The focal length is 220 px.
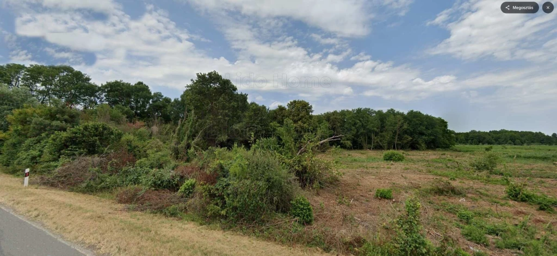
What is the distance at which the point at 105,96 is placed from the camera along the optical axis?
40250mm

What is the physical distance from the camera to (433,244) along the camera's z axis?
14.9 feet

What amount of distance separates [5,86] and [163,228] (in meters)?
26.2

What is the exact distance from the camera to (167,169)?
8539 millimetres

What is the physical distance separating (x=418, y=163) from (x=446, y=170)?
4.24 m

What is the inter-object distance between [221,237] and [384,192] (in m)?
6.26

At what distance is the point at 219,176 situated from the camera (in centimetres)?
672

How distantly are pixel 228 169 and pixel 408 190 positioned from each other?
304 inches

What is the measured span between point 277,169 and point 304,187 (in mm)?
3611

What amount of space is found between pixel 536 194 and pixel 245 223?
465 inches

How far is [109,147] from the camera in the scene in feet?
35.6

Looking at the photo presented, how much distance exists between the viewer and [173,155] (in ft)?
44.4

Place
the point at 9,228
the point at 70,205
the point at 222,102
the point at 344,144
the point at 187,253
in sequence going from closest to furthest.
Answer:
the point at 187,253 < the point at 9,228 < the point at 70,205 < the point at 222,102 < the point at 344,144

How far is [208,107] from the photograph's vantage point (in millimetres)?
26094

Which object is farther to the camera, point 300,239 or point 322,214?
point 322,214

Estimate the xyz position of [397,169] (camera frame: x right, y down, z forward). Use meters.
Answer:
(8.49, 2.95, 15.66)

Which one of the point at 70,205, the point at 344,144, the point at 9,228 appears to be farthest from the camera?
the point at 344,144

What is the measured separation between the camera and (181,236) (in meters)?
4.72

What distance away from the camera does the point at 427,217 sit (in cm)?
577

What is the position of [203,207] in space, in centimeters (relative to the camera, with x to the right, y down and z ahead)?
(-213, 228, 624)

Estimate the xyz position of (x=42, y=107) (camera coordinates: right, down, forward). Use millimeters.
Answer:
(-14935, -1306, 13859)

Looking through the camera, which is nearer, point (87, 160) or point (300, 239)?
point (300, 239)
